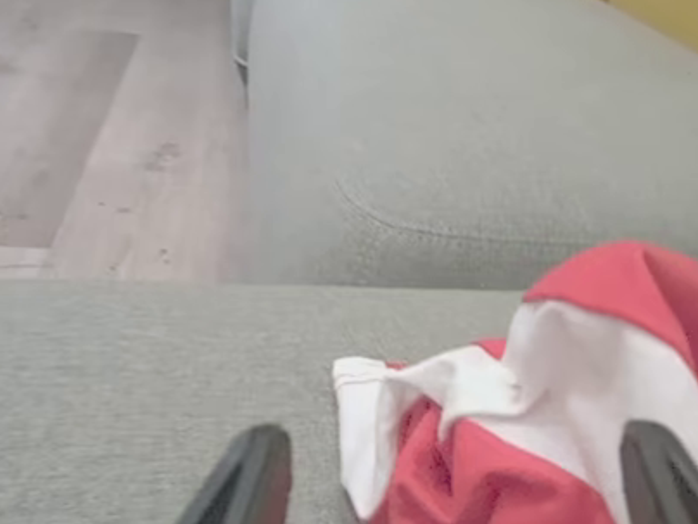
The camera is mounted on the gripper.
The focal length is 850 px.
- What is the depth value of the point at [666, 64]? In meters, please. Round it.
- 0.88 m
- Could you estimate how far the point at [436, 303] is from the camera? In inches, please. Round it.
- 13 in
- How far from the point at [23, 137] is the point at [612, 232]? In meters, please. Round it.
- 1.23 m
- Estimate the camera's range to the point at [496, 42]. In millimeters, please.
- 861 mm
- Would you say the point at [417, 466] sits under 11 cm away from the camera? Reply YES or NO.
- NO
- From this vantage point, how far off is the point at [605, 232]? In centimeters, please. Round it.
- 53 cm
